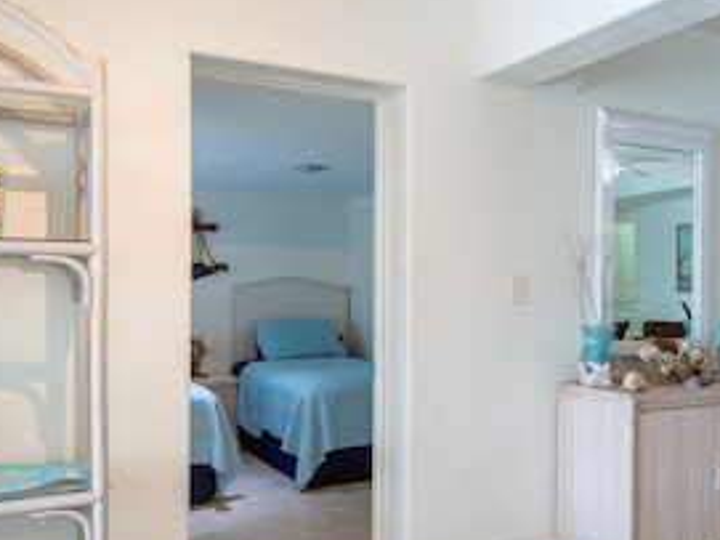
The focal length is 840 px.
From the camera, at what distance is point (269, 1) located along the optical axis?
297cm

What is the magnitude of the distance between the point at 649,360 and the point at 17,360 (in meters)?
2.28

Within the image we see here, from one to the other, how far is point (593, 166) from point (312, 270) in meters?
4.53

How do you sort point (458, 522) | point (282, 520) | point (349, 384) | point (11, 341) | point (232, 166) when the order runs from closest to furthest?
point (11, 341) → point (458, 522) → point (282, 520) → point (349, 384) → point (232, 166)

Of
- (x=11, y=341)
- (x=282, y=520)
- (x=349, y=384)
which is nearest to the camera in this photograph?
(x=11, y=341)

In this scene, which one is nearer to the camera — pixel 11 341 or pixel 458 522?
pixel 11 341

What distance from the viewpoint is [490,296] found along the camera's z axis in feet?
10.6

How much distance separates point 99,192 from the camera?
225 centimetres

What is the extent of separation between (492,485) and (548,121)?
1466mm

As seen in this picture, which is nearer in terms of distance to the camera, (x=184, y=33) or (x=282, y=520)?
(x=184, y=33)

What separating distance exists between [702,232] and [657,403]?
1.08 meters

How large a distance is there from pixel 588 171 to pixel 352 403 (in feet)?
7.61

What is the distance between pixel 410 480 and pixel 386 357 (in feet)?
1.57

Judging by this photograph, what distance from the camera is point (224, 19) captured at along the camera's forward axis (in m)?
2.92

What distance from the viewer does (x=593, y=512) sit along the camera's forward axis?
3.07 meters

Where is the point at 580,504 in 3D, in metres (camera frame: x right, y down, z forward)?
(0.87, 0.92, 3.15)

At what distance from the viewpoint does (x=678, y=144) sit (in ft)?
11.8

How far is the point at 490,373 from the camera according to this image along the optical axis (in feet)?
10.5

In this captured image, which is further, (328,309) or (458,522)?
(328,309)

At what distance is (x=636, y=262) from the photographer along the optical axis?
3514 mm

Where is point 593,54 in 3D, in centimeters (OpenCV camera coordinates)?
(79, -71, 282)

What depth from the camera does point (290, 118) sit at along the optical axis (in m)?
4.75

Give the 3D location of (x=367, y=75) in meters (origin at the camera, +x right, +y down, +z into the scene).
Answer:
(0.05, -0.67, 3.09)
